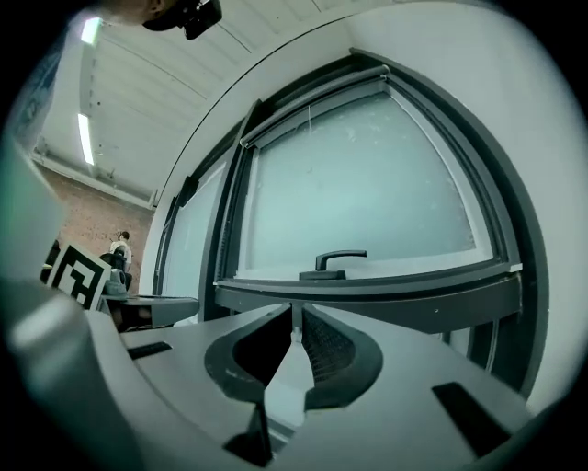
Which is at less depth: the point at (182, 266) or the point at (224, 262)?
the point at (224, 262)
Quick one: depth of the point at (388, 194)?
31.0 centimeters
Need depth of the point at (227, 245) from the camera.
53.2 centimeters
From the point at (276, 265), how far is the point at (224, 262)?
22.4 centimeters
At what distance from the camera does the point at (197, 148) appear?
136.5 centimeters
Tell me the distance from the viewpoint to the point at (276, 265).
45.1 centimeters
